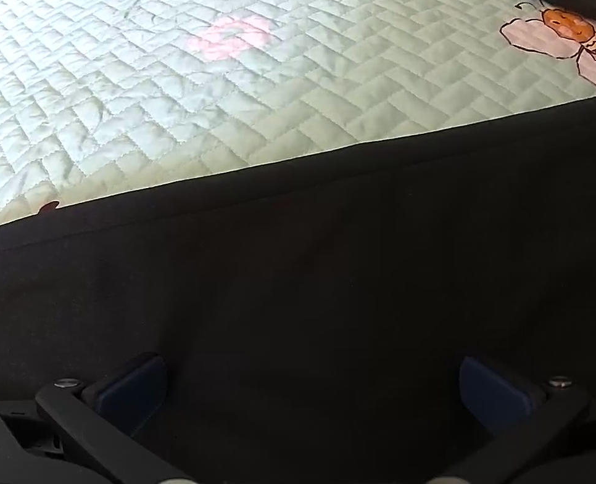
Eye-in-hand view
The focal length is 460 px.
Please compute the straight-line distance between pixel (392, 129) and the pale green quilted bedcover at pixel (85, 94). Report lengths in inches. 6.7 in
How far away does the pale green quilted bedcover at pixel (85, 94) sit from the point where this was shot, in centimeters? 23.5 cm
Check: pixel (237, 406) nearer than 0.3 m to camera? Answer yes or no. Yes
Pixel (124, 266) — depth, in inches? 6.4 in
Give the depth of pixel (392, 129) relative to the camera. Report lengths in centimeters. 20.3 cm
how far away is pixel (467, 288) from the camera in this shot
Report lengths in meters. 0.154 m
